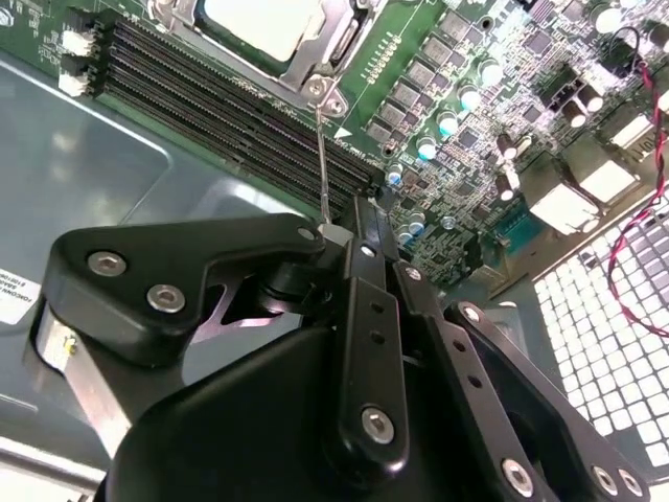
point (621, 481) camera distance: 8.2 centimetres
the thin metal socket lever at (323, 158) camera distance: 20.4 centimetres
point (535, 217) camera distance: 20.3 centimetres
